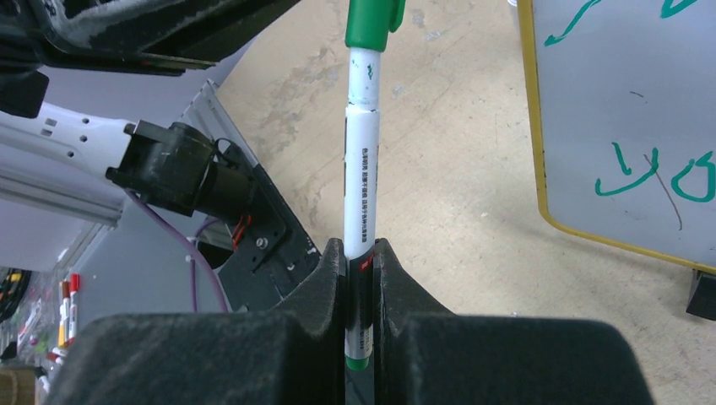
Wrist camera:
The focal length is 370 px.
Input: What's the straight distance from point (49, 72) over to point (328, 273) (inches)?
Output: Close to 25.2 in.
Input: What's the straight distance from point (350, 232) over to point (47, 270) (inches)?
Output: Close to 42.7 in.
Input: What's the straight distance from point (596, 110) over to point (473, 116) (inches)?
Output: Close to 6.9 in.
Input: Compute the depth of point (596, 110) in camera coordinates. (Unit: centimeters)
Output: Its depth is about 16.1 cm.
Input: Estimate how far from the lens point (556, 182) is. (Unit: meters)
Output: Approximately 0.212 m.
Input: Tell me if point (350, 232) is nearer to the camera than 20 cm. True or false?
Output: True.
